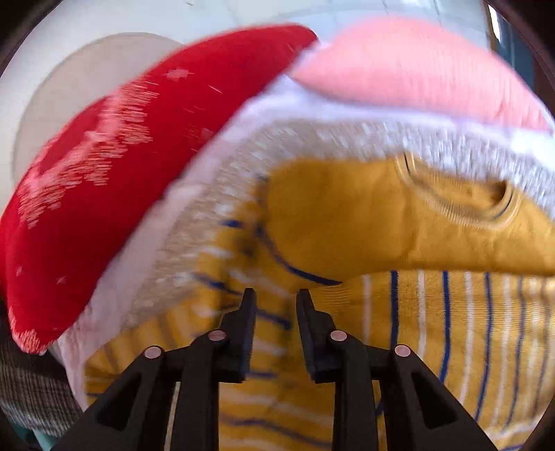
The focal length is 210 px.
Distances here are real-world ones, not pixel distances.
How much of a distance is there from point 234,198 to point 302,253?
10.4 cm

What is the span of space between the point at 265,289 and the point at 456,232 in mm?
153

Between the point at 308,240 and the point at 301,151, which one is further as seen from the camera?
the point at 301,151

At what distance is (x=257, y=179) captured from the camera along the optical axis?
8.73 inches

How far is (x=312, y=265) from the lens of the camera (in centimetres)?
15.0

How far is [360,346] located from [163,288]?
7.41 inches

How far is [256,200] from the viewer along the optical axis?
19.8cm

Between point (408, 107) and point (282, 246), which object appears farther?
point (408, 107)

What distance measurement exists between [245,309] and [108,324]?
23.4cm

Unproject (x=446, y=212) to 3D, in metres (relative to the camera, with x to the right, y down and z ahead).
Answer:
(0.134, -0.021, 0.128)

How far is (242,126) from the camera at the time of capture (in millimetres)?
317

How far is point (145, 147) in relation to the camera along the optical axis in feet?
0.78

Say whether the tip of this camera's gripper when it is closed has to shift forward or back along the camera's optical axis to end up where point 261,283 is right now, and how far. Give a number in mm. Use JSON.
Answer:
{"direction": "forward", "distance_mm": 29}

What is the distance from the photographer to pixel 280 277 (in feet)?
0.51

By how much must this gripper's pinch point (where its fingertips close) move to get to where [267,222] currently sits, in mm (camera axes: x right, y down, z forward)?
(-7, -51, 52)

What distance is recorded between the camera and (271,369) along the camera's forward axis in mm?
121

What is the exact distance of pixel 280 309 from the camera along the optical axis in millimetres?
143

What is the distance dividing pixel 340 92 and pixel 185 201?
25.8cm

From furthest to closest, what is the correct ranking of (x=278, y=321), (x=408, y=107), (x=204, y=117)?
1. (x=204, y=117)
2. (x=408, y=107)
3. (x=278, y=321)

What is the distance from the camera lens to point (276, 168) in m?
0.21

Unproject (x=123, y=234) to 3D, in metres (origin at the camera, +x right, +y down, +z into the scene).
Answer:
(-0.231, -0.007, 0.269)

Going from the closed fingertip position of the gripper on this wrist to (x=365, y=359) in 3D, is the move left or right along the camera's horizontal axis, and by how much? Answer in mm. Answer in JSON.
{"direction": "right", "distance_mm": 29}

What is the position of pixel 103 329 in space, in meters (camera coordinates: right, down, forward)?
(-0.223, 0.118, 0.194)

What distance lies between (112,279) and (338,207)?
0.977ft

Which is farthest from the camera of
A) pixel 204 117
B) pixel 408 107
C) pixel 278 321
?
pixel 204 117

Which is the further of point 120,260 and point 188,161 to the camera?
point 188,161

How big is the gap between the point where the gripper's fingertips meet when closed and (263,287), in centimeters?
2.8
